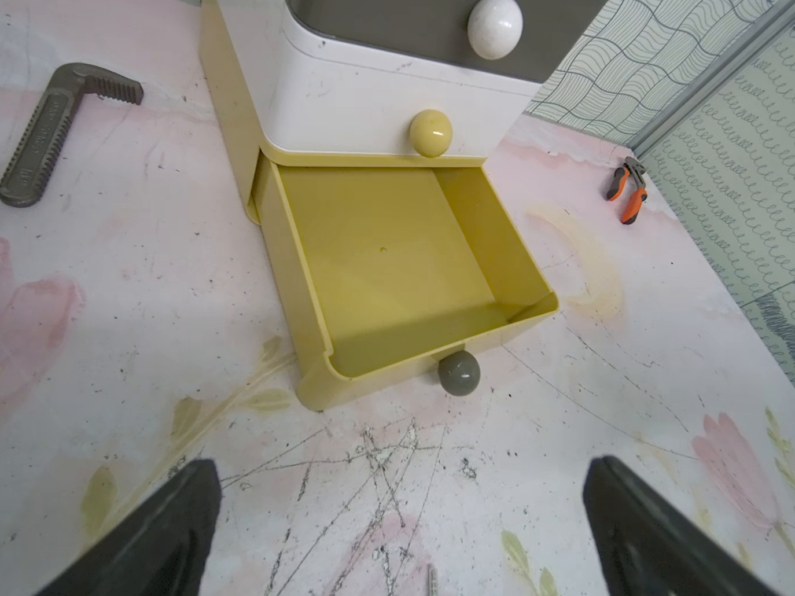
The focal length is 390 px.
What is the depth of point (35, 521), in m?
0.165
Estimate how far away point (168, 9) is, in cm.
37.3
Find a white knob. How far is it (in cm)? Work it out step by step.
Pixel: (496, 14)
Edge pixels: (467, 26), (522, 26)
Span in the image = 522 - 467 = 55 px
Physical span ≈ 2.8 cm
Distance from the camera = focal length · physical span / span in the image = 390 · 2.8 / 55 = 19.9 cm
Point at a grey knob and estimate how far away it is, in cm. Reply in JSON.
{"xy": [457, 368], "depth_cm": 25.6}
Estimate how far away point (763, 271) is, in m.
0.637
